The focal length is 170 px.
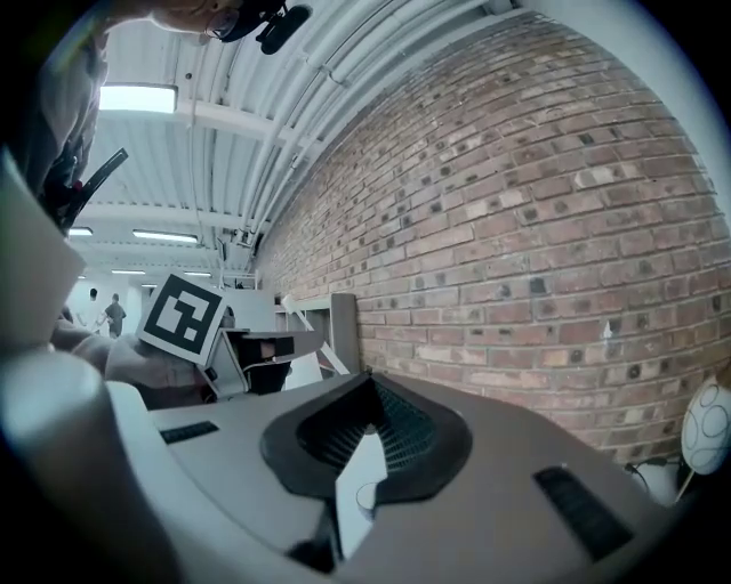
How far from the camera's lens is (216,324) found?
0.110 metres

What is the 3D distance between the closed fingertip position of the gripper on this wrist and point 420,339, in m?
0.492

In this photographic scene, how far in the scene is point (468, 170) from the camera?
1.393 feet

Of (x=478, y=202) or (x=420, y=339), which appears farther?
(x=420, y=339)

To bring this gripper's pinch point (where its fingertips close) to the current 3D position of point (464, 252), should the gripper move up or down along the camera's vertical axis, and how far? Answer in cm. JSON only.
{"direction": "up", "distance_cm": 16.8}

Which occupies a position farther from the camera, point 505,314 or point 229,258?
point 229,258

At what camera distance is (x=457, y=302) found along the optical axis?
468 mm

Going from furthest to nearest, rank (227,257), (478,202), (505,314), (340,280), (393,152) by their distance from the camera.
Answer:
(227,257) → (340,280) → (393,152) → (478,202) → (505,314)

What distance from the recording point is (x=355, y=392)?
0.289ft

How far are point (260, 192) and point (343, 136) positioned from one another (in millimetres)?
1333

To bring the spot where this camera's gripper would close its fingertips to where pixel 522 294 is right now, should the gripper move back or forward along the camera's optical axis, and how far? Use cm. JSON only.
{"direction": "forward", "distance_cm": 23.6}

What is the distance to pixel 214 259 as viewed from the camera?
3268mm

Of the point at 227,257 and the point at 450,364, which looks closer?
the point at 450,364

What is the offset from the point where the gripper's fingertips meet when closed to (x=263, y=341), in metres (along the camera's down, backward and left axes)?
(-0.006, -0.041, 0.094)

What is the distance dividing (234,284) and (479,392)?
9.140ft

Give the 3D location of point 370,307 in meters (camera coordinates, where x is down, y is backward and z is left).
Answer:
(0.064, -0.729, -0.008)

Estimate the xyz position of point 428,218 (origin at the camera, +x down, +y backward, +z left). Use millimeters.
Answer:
(-249, -537, -201)

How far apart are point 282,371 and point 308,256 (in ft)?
3.660

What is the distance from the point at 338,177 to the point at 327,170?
23.0 centimetres

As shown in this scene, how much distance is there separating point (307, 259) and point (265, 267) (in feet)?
5.341

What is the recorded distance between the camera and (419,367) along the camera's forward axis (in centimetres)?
54.9

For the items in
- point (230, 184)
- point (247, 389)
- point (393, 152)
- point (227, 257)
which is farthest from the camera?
point (227, 257)

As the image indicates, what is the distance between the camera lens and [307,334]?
19.2 centimetres

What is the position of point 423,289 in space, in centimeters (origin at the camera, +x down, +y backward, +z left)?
(-1.1, -55.3, -17.8)

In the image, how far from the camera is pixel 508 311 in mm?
366

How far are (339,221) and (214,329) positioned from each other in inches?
36.15

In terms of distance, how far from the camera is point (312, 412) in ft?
0.202
